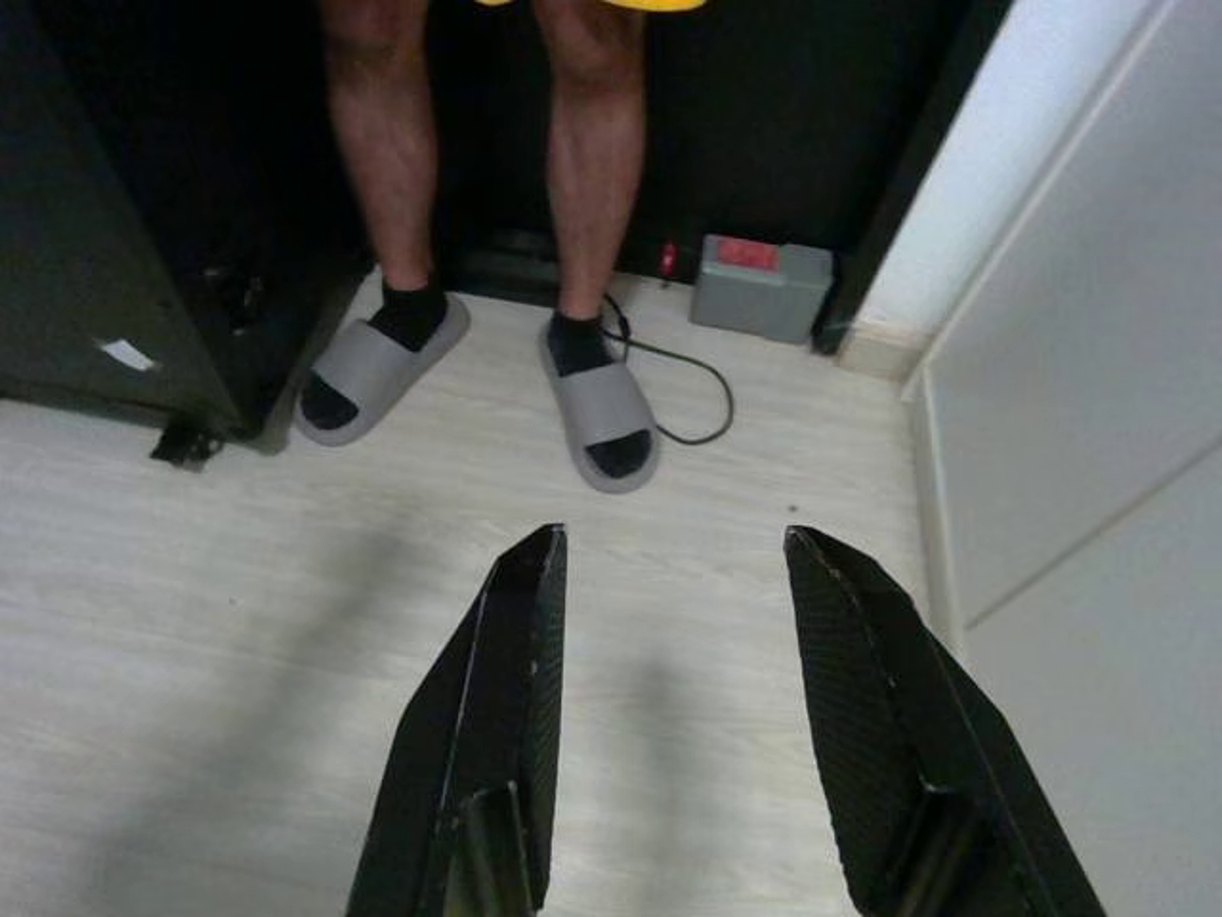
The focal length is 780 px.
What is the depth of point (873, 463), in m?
1.010
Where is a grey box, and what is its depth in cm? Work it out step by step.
Location: (760, 289)
Edge pixels: (698, 275), (823, 300)
Apparent size = sqrt((823 - 698)**2 + (300 - 275)**2) = 127 px
True size ~ 16.8 cm
Distance = focal length * true size / apparent size = 780 * 16.8 / 127 = 103.2 cm
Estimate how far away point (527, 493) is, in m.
0.944
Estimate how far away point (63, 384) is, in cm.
85.2
